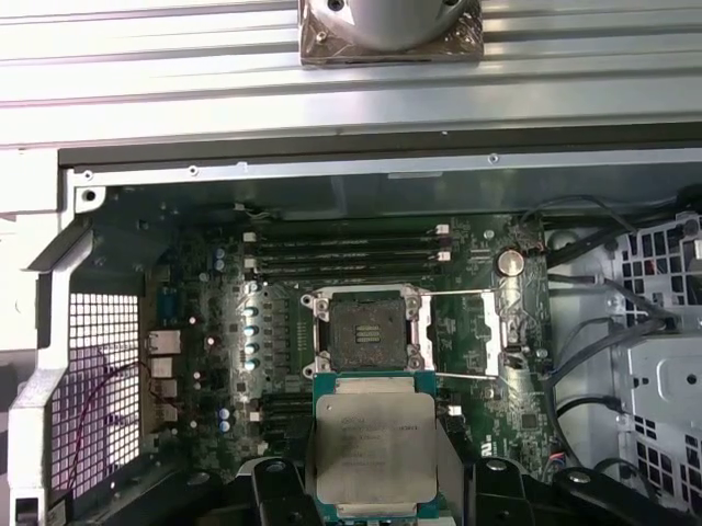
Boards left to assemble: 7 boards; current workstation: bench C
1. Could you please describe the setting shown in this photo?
It shows the inside of an open metal computer case with a circuit board mounted in it.
2. Which is closer: the spot @ (467, 334), point (106, 412)?
point (106, 412)
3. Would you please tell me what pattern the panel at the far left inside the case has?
It has a grid of small holes, like a mesh.
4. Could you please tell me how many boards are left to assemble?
There are 7 boards left to assemble.
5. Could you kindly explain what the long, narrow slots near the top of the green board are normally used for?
They are normally used for holding memory modules.
6. In the actual world, point (168, 309) is how far from the spot @ (467, 334) (centimeters)? Roughly is fine. Digits only.
23
